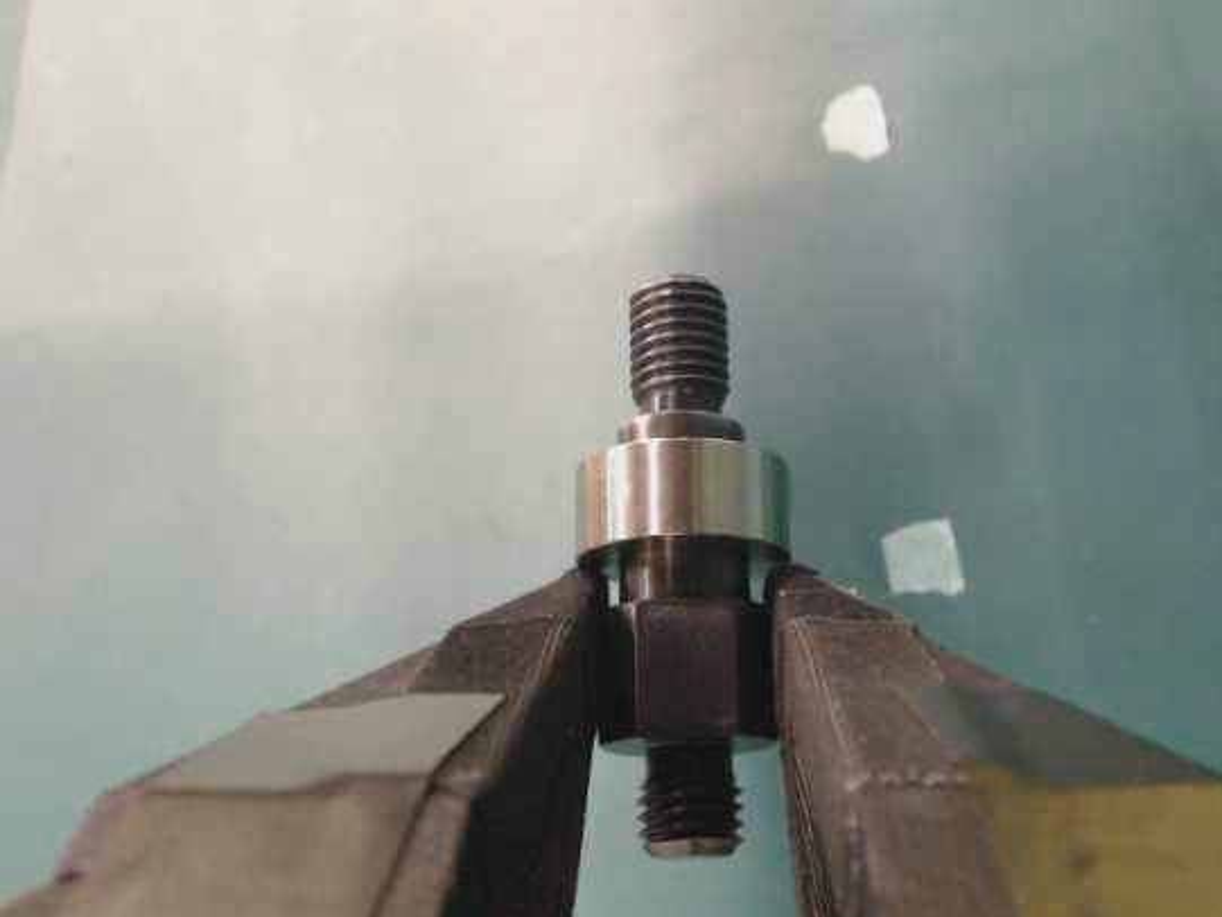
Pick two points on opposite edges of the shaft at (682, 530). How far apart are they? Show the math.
True size ≈ 6.3 cm
Opposite edges: (682, 276), (682, 854)
Size in the image = 854 - 276 = 578 px
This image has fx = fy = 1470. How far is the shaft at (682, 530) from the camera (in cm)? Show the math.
Depth = focal length · true size / size in the image = 1470 · 6.3 / 578 = 16.0 cm
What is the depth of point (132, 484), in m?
0.268
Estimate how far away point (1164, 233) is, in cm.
25.1
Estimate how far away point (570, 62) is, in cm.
28.7
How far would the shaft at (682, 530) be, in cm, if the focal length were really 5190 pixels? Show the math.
Depth = focal length · true size / size in the image = 5190 · 6.3 / 578 = 56.6 cm
